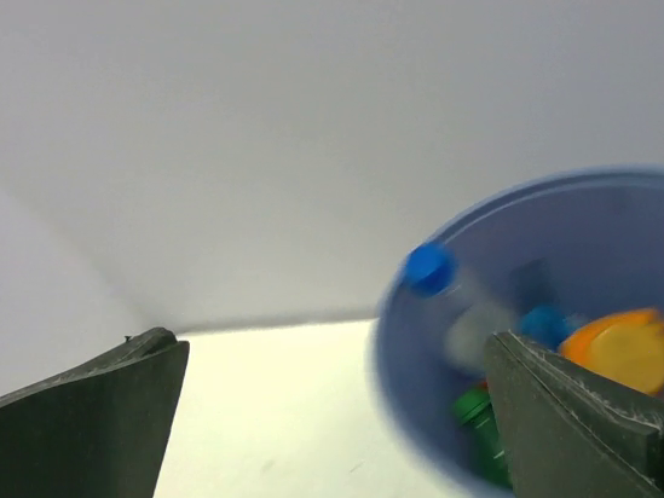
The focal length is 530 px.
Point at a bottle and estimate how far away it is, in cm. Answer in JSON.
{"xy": [463, 312], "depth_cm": 35.6}
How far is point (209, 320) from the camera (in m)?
0.902
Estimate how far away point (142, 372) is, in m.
0.119
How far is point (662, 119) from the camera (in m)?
0.451
